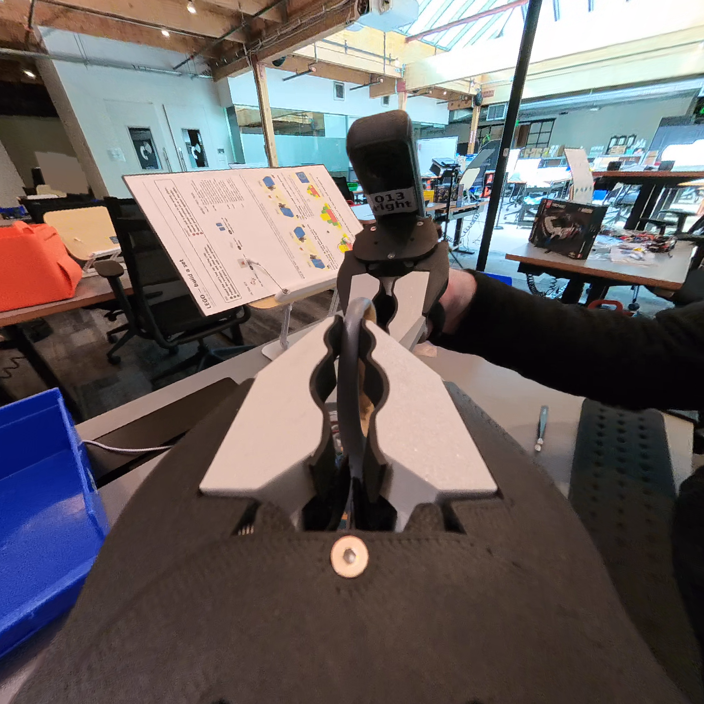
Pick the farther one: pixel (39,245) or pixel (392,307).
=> Pixel (39,245).
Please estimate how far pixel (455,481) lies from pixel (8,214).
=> 496.6 centimetres.
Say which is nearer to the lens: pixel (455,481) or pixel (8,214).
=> Pixel (455,481).
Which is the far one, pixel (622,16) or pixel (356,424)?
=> Pixel (622,16).
